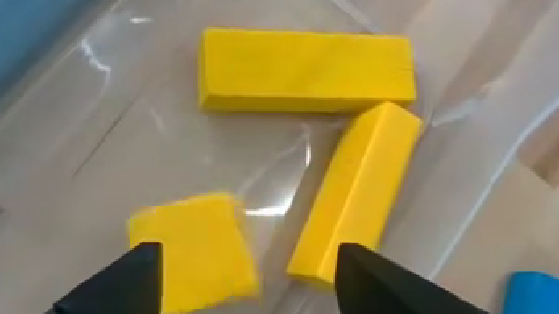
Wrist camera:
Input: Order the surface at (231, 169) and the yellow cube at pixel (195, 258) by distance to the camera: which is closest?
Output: The yellow cube at pixel (195, 258) is in front.
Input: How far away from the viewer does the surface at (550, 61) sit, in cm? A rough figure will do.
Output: It's 24 cm away.
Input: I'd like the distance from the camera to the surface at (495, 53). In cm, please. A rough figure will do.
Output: About 23 cm from the camera.
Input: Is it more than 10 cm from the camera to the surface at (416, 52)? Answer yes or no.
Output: yes
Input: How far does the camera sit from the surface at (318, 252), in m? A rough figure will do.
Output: The surface at (318, 252) sits about 0.16 m away.
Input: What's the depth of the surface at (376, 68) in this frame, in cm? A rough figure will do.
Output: Approximately 19 cm.
